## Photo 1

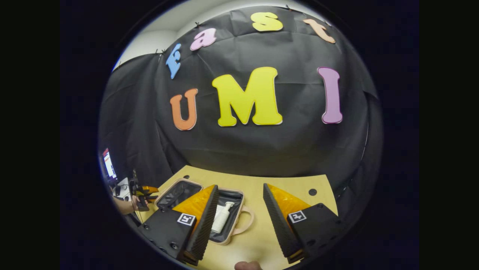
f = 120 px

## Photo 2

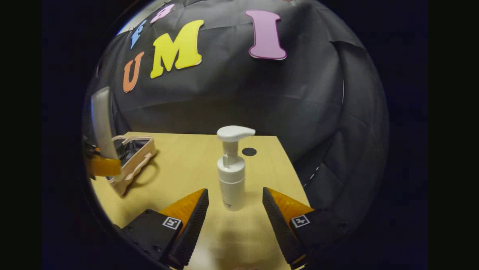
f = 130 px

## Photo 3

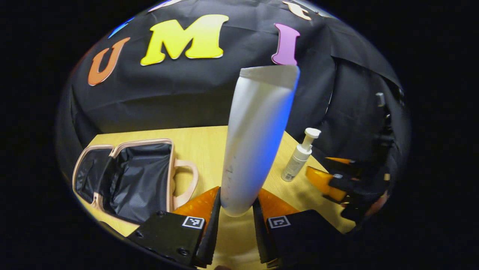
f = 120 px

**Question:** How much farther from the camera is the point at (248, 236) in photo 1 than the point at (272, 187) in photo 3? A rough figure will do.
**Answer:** 9 cm.

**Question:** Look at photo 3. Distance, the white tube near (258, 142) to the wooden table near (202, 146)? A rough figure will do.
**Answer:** 38 cm.

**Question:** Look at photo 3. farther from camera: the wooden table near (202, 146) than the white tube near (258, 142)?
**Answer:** Yes.

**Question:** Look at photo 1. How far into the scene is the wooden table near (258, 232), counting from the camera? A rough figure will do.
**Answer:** 39 cm.

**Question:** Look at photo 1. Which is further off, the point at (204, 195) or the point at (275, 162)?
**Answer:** The point at (275, 162).

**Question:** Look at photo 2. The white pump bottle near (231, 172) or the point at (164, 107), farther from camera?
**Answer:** The point at (164, 107).

